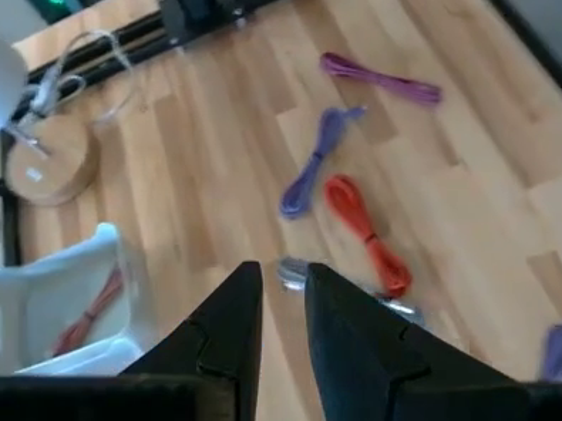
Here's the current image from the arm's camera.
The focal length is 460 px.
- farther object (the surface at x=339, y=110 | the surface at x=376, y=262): surface at x=339, y=110
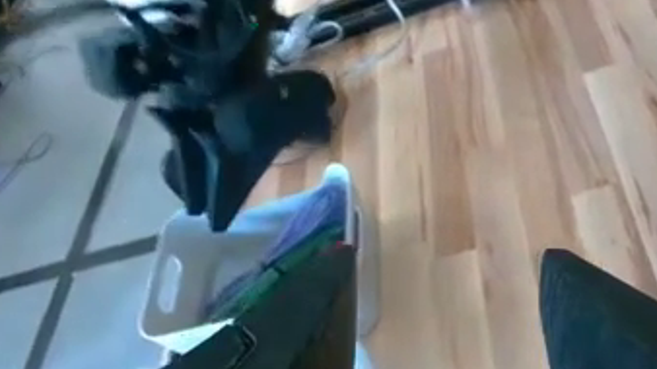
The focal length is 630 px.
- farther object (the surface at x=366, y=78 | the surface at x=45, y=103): surface at x=45, y=103
